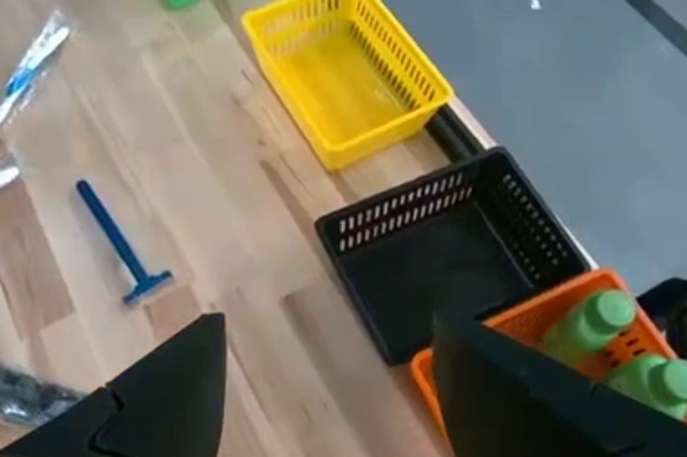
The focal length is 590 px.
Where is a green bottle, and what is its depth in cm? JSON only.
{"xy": [602, 315], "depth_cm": 32.4}
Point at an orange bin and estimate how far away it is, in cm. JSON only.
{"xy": [521, 322], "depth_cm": 37.9}
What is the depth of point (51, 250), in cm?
45.3
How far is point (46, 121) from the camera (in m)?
0.506
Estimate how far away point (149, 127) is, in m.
0.503
